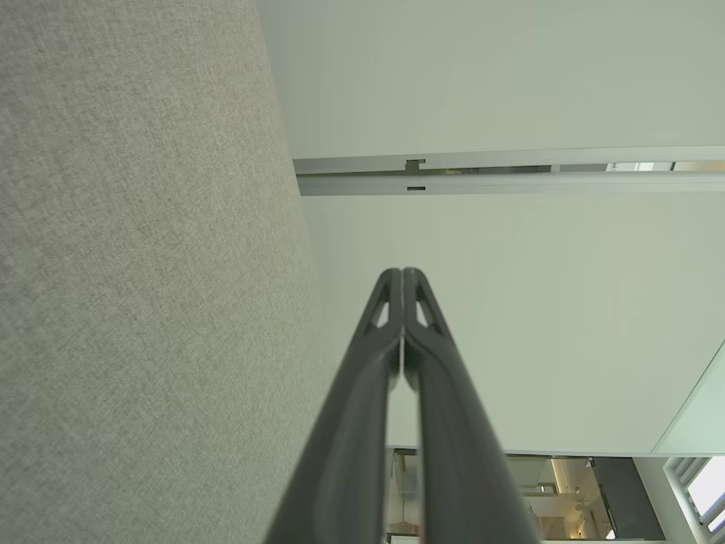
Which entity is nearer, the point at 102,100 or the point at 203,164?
the point at 102,100

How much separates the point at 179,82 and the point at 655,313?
0.985 m

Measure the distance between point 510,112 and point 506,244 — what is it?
0.872ft

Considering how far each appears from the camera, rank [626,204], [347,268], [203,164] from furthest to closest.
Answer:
[347,268] → [626,204] → [203,164]

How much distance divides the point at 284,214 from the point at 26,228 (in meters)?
0.231

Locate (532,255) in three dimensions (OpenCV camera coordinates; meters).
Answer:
(0.363, -0.038, 0.741)

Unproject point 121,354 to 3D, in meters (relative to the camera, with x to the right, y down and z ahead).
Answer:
(-0.112, 0.038, 0.179)

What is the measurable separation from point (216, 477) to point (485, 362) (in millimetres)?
838

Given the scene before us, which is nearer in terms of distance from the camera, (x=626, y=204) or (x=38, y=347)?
(x=38, y=347)

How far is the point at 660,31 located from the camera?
467 millimetres

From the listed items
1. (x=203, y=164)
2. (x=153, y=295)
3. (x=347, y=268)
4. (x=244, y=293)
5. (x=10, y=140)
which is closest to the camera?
(x=10, y=140)

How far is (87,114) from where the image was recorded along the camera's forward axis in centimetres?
16.0

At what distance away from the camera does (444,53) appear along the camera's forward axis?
1.796 feet

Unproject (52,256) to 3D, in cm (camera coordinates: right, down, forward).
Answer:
(-12.0, -0.6, 14.8)

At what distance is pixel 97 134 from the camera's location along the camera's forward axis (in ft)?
0.539

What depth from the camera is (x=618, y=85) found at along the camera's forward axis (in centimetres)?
52.2

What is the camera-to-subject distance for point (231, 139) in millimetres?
268

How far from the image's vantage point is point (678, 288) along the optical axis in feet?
2.384

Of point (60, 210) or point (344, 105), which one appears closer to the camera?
point (60, 210)

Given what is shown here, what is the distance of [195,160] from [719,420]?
1465mm

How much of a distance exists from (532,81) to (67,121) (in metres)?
0.608

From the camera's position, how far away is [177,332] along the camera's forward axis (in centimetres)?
21.5

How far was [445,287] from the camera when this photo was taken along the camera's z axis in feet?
2.734
